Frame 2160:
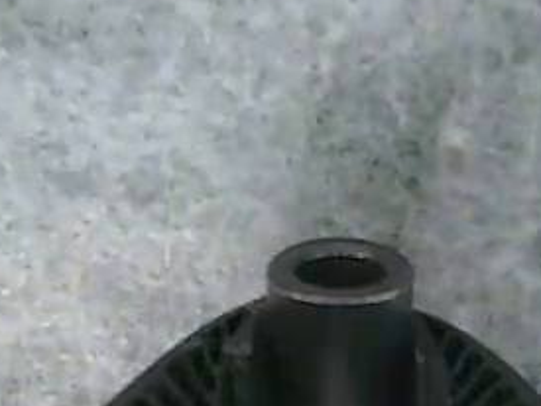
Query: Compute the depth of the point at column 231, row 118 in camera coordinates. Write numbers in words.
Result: Fourteen centimetres
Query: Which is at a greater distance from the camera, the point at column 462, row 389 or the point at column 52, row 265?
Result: The point at column 52, row 265
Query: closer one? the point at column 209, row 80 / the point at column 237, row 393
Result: The point at column 237, row 393
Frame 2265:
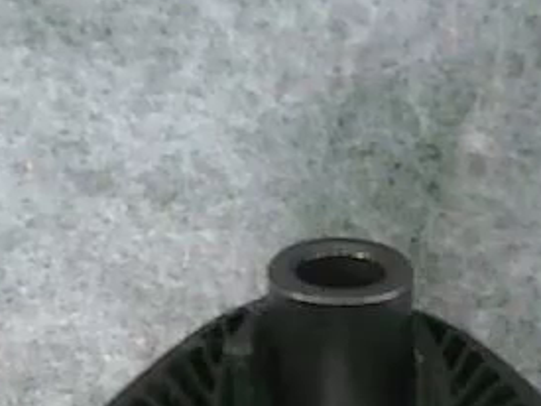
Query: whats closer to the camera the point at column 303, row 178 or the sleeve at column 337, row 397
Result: The sleeve at column 337, row 397
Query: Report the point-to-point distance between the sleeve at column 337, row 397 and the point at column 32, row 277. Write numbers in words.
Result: Six centimetres
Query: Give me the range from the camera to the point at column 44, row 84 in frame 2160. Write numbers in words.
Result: Fourteen centimetres
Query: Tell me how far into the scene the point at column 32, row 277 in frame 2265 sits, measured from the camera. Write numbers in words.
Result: Fifteen centimetres
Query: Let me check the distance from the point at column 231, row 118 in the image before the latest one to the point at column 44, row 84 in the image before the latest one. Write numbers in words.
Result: Three centimetres
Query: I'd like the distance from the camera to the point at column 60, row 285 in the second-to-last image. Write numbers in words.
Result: Fifteen centimetres
